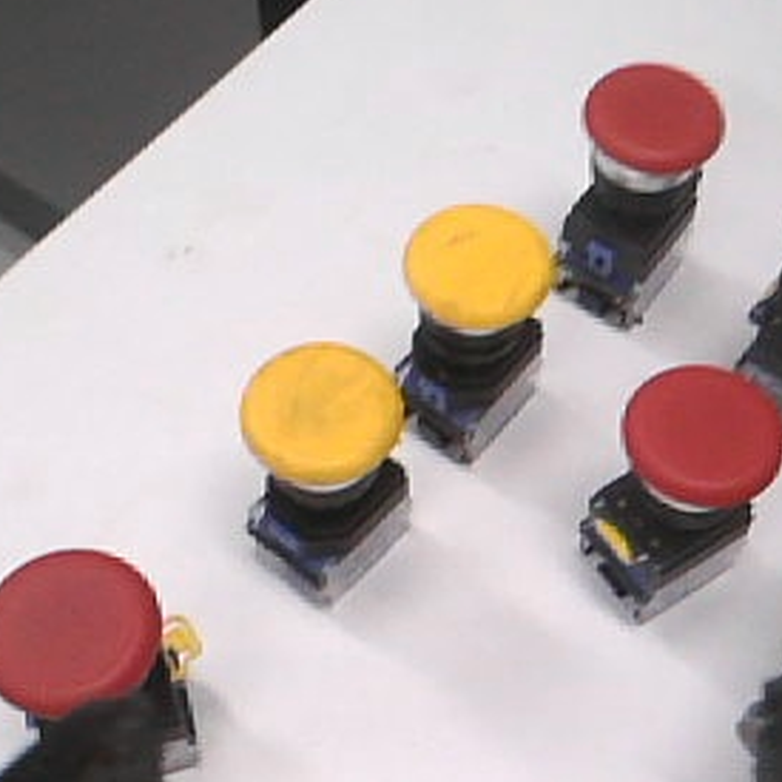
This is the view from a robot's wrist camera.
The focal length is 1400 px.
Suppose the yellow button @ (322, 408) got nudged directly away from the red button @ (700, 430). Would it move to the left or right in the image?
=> left
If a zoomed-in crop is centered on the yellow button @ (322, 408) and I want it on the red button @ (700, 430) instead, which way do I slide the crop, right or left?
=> right
